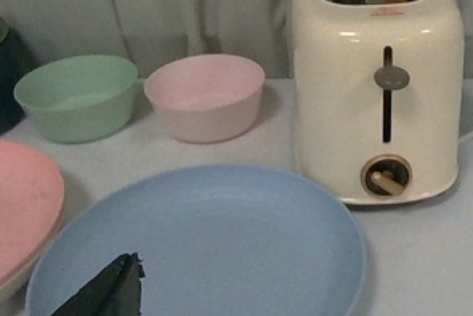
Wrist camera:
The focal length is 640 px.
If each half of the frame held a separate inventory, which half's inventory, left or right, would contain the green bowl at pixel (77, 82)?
left
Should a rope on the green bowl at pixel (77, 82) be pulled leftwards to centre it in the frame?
no
